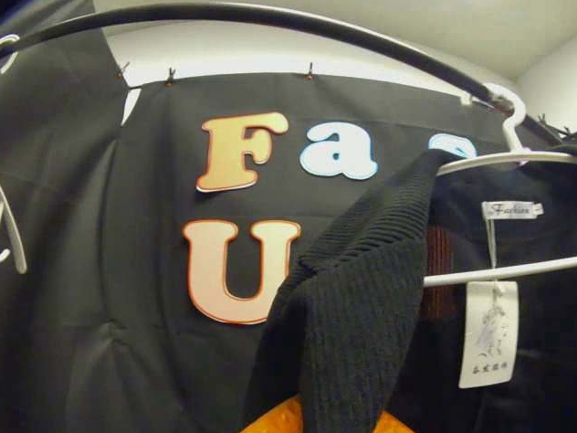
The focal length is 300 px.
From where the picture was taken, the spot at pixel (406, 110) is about 38.4 in away.
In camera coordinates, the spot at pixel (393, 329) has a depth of 3.8 in.
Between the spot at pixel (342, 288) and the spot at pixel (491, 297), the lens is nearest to the spot at pixel (342, 288).
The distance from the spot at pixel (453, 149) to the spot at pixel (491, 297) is 35.6 in.
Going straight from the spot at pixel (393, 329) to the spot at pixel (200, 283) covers 28.7 in.
